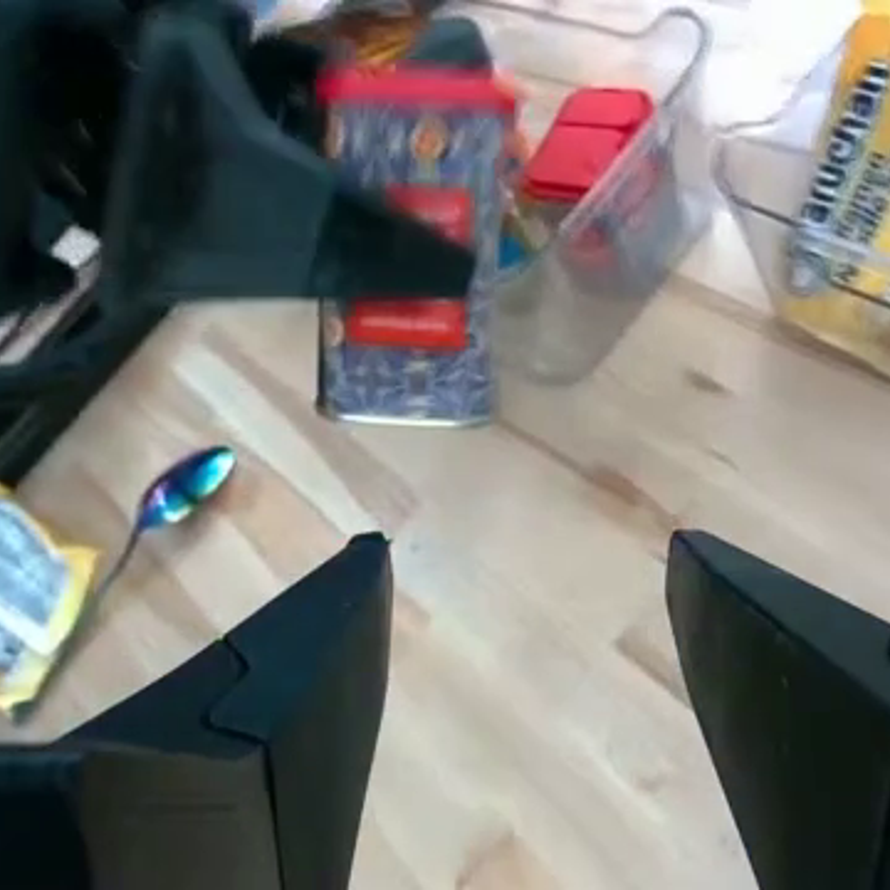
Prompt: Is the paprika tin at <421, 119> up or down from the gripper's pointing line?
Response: up

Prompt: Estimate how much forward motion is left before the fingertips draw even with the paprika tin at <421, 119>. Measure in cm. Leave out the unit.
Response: 10

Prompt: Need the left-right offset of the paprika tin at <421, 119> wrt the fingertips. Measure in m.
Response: left 0.02

